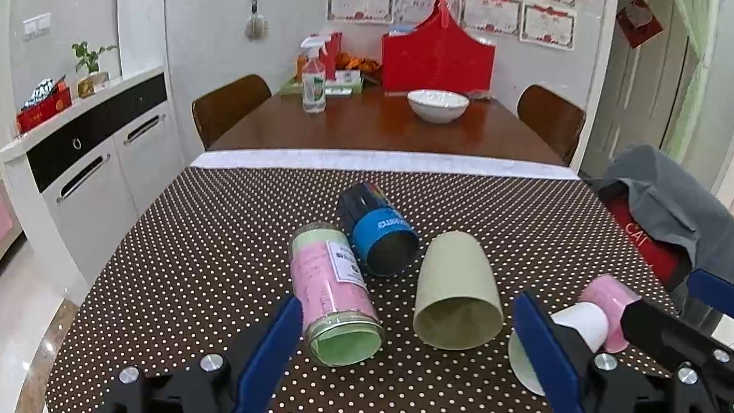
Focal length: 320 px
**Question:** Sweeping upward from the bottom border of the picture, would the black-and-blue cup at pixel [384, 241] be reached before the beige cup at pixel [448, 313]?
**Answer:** no

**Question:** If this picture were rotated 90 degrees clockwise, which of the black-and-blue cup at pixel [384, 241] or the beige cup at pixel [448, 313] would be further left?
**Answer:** the beige cup

